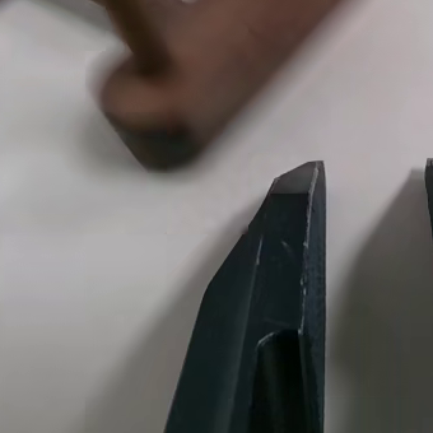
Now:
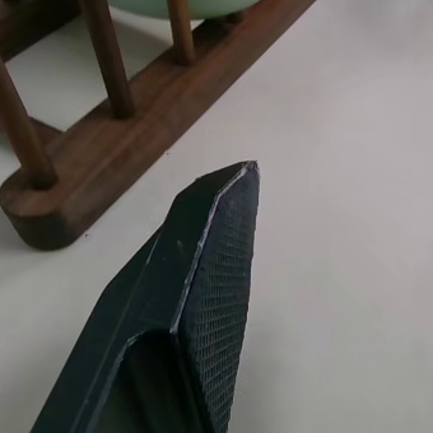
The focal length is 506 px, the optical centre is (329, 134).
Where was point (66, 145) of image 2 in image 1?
[187, 15]
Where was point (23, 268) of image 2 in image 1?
[136, 195]
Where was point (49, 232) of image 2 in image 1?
[167, 146]
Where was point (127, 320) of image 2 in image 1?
on the gripper
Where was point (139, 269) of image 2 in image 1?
on the gripper
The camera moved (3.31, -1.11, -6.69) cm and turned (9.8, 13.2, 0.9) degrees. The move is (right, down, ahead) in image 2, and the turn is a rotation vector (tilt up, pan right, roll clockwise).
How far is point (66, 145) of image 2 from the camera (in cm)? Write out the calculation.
In image 1: (187, 15)
Lens distortion: small
Without the rotation = (187, 15) rotated by (-9.8, -13.2, -0.9) degrees = (54, 100)
Disparity in y = 100 - 145 = -45 px
Pixels from centre = 100 - 134 = -34 px
Depth = (focal length × move down - pixels from centre × move ahead) / disparity = (506 × (-1.11) - (-34) × (-6.69)) / (-45) = (-561.66 - 227.46) / (-45) = -789.12 / (-45) = 17.5 cm
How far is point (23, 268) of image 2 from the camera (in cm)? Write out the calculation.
In image 1: (136, 195)
Lens distortion: too large to triangulate
Estimated depth ≈ 16.3 cm
